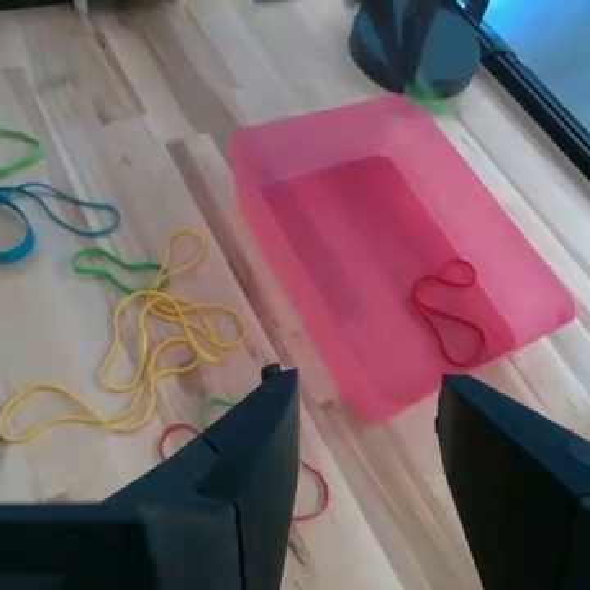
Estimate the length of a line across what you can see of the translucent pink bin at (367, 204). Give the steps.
Real size ≈ 19.0 cm
Edges: (285, 290), (481, 184)
Size in pixels = √((481 - 285)² + (290 - 184)²) = 223 px
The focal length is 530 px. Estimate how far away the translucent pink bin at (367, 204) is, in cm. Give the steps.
Distance from the camera = focal length · real size / size in pixels = 530 · 19.0 / 223 = 45.2 cm
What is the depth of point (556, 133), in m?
0.603
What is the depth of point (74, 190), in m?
0.437
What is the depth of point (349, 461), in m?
0.373
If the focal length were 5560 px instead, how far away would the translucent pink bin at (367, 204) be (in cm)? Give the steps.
Distance from the camera = focal length · real size / size in pixels = 5560 · 19.0 / 223 = 473.7 cm
